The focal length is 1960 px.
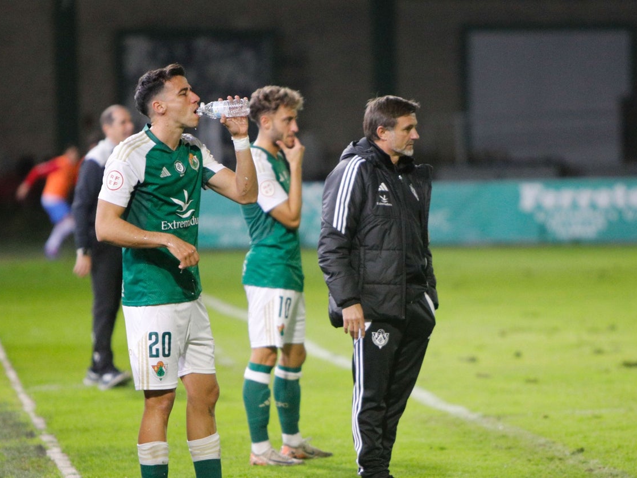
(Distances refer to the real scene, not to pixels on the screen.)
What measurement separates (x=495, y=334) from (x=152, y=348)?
12.6 metres

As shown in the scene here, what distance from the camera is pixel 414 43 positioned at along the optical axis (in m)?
63.2

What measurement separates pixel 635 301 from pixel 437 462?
14.7 m

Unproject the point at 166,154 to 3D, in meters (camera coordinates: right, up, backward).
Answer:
(-0.69, 0.38, -8.88)

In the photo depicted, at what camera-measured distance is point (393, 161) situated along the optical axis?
9961 mm

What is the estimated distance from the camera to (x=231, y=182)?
9.28 meters

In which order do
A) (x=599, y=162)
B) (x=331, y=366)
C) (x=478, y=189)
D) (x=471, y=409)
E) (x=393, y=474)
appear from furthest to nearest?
(x=599, y=162), (x=478, y=189), (x=331, y=366), (x=471, y=409), (x=393, y=474)

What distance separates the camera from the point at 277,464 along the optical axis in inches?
449

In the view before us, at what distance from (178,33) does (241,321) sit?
37.6 m

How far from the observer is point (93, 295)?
16454mm

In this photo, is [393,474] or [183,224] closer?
[183,224]

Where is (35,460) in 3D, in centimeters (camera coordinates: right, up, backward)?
(-168, -131, -1158)

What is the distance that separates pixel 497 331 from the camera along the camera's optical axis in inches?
841

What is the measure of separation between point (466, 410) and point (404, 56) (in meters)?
49.7

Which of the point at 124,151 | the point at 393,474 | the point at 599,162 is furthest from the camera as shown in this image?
the point at 599,162

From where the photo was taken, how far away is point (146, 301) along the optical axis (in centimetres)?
877

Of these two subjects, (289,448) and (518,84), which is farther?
(518,84)

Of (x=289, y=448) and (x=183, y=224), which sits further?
(x=289, y=448)

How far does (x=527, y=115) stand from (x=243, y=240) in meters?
20.3

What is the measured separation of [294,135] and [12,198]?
1517 inches

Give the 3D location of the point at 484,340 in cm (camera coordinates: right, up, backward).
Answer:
(172, -105, -2026)

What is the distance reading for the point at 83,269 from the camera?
16.0 meters

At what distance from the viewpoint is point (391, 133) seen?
9.80 m
